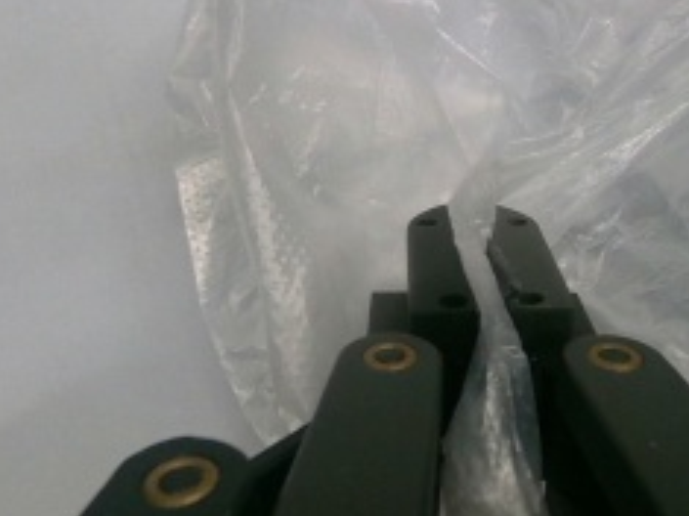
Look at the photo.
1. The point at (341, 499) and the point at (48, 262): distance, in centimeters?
approx. 8 cm
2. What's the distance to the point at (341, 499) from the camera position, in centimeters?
approx. 6 cm
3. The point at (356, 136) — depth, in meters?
approx. 0.12 m
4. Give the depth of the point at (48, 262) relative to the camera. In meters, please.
approx. 0.12 m
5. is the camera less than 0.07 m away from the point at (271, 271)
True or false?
false
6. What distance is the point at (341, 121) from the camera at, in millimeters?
approx. 123 mm
